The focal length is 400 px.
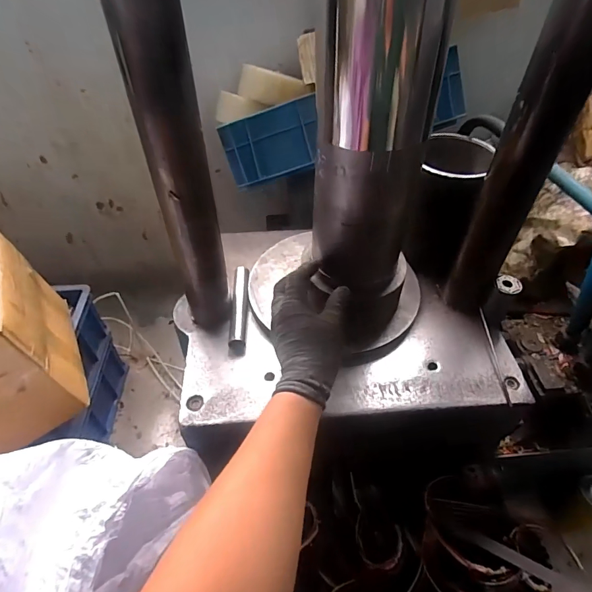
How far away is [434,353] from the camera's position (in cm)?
58.0

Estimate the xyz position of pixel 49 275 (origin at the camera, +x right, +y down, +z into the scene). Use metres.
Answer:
(-0.760, -0.064, 1.246)

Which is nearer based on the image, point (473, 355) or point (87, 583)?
point (87, 583)

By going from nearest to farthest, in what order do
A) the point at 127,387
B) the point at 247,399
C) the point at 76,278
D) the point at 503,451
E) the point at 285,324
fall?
the point at 285,324
the point at 247,399
the point at 503,451
the point at 127,387
the point at 76,278

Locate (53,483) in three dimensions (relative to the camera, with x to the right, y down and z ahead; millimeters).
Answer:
(-309, 238, 513)

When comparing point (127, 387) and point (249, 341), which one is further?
point (127, 387)

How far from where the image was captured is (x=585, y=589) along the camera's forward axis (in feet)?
2.419

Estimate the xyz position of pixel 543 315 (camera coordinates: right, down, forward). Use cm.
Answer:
(45.5, 3.6, 74.2)

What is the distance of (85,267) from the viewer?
123.2 centimetres

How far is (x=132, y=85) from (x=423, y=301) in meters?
0.486

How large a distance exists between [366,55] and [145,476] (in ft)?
1.581

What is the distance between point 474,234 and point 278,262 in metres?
0.302

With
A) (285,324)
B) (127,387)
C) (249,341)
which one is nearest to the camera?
(285,324)

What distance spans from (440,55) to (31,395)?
0.666 m

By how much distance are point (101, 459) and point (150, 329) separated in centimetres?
67.3

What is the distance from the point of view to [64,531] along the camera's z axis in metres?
0.498

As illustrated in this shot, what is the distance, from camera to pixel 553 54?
0.387 meters

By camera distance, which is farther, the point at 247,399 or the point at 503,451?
the point at 503,451

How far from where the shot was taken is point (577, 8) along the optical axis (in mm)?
359

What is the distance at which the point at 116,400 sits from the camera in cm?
99.0

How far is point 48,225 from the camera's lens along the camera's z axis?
114.7 cm

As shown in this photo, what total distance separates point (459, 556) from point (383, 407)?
364 mm

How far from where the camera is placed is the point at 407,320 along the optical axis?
1.929 ft
